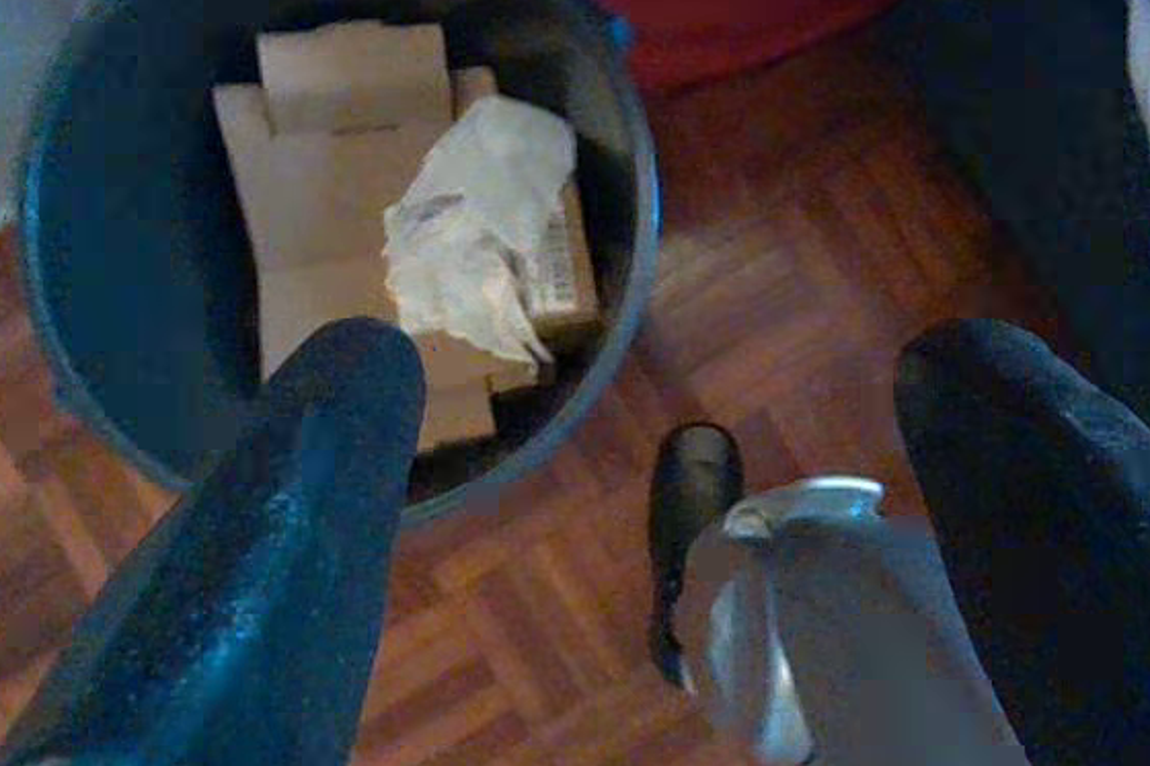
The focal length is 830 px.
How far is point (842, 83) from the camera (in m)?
0.66
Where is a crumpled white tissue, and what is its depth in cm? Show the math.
Position in the image: (481, 226)
Opposite edges: (458, 339), (497, 96)
Size in pixels = sqrt((497 - 458)^2 + (339 - 96)^2) = 246 px
Physical size ≈ 14.9 cm
Depth = focal length * physical size / size in pixels = 830 * 14.9 / 246 = 50.3 cm
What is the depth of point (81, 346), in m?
0.39
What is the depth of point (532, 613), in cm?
63.5
